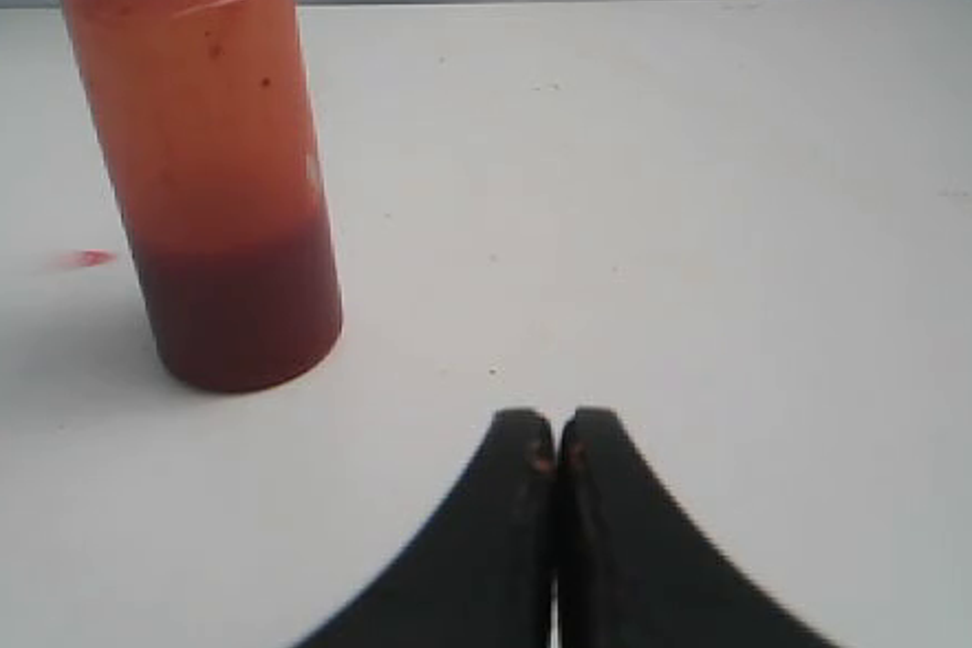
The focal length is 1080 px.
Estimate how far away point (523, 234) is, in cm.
48.2
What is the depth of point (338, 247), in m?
0.48
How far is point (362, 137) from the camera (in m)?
0.56
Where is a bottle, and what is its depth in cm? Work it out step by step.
Pixel: (212, 111)
Endpoints: (85, 90), (304, 62)
Size in the image = √((304 - 85)² + (90 - 62)²) = 221 px
True size ≈ 6.7 cm
Depth = focal length · true size / size in the image = 1080 · 6.7 / 221 = 32.7 cm
